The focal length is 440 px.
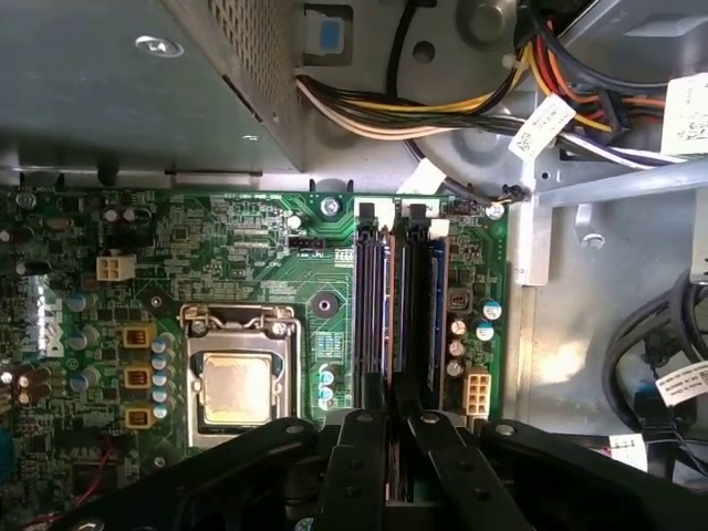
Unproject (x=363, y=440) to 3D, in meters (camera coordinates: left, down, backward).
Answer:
(-0.002, 0.041, -0.105)

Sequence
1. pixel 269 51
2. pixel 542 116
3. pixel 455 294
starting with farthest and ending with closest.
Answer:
pixel 455 294 → pixel 542 116 → pixel 269 51

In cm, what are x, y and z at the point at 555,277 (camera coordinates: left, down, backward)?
(-9.8, 0.3, -21.2)

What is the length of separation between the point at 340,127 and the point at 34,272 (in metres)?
0.15

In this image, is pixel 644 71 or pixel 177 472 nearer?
pixel 177 472

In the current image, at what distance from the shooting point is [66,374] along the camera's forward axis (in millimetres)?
196

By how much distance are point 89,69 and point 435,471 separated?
9.8 cm

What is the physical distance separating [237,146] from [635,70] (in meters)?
0.15

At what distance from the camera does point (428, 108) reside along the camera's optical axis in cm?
18.9

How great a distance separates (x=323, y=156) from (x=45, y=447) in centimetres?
18.5

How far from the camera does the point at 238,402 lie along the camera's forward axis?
0.19 m

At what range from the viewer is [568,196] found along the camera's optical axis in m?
0.17

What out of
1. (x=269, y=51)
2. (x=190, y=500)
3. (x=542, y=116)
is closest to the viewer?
(x=190, y=500)

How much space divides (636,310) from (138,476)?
0.25m

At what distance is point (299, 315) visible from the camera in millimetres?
194

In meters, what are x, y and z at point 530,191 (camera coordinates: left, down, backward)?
(-0.079, -0.035, -0.197)

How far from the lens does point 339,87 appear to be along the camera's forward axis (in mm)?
194

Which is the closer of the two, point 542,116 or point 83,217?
point 542,116

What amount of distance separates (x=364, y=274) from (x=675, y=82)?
0.350 feet

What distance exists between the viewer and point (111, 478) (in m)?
0.20

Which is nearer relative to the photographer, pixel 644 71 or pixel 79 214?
pixel 644 71

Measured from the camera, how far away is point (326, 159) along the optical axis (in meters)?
0.20

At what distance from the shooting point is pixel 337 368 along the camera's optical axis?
0.646ft
